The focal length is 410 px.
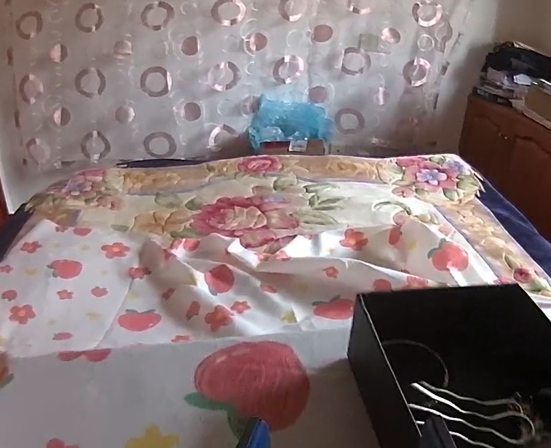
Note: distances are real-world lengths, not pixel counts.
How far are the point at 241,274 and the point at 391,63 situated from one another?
1.560 m

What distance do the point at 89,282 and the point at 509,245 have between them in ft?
3.347

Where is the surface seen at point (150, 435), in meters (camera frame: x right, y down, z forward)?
(-0.080, 0.120, 0.215)

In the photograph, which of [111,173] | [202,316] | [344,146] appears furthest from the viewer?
[344,146]

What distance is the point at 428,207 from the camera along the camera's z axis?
1.143m

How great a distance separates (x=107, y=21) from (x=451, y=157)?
62.97 inches

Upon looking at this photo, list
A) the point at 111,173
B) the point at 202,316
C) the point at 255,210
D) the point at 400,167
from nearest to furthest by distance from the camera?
the point at 202,316 < the point at 255,210 < the point at 111,173 < the point at 400,167

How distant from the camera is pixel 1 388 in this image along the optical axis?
0.793 feet

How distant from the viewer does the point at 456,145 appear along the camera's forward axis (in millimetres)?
2167

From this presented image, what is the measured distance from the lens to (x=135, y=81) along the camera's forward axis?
179.3 cm

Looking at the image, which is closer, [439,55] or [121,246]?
[121,246]

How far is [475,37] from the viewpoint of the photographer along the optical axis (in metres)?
1.871

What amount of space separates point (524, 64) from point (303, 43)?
1102mm

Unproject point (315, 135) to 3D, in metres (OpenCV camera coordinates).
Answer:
(0.176, -0.425, 1.935)

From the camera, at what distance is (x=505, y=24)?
1.838 meters

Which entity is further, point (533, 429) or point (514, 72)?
point (514, 72)

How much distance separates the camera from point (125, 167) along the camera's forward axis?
1310 millimetres

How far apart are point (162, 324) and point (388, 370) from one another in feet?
1.804

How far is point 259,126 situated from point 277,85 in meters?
0.222

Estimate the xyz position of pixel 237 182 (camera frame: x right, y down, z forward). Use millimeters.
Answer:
(-116, -126, 1233)

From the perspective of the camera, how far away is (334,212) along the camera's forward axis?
1.077 meters

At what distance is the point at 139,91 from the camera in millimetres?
1814

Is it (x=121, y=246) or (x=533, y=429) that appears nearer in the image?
(x=533, y=429)
